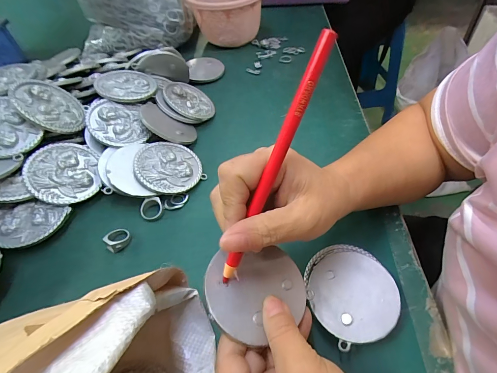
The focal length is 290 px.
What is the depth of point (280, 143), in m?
0.175
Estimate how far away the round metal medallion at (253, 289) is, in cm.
20.6
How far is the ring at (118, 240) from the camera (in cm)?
30.3
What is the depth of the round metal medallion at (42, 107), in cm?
33.9
